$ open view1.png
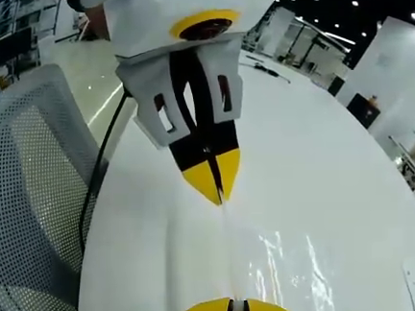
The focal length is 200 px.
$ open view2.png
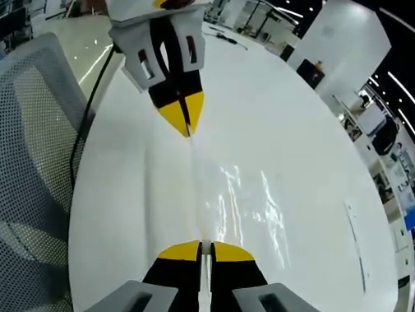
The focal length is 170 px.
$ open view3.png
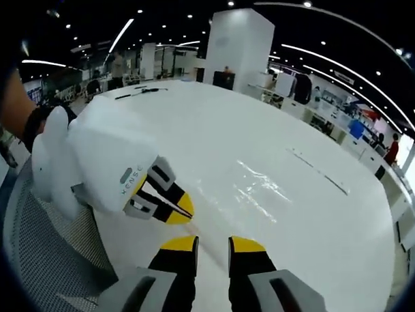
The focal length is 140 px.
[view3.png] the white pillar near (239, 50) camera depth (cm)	204.1
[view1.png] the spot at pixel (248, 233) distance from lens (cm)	22.9
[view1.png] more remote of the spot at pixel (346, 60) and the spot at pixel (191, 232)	spot at pixel (346, 60)
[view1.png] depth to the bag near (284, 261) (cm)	20.9
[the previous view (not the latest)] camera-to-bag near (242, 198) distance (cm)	24.7
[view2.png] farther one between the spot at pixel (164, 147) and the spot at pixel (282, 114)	spot at pixel (282, 114)
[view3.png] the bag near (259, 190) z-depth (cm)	29.1
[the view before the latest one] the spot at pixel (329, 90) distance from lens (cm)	191.4
